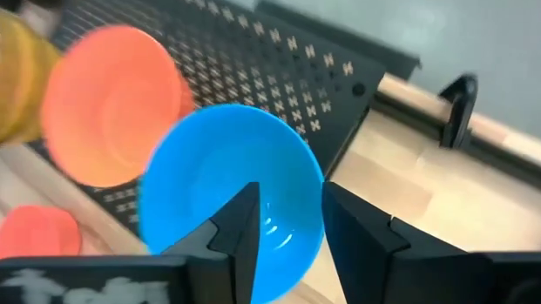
the orange-red bowl near (111, 104) camera distance (m) ... 0.25
pixel (149, 108) camera depth (m) ... 0.24
farther of pixel (243, 206) and pixel (257, 142) ... pixel (257, 142)
lens-to-pixel (517, 209) distance (m) ... 0.28
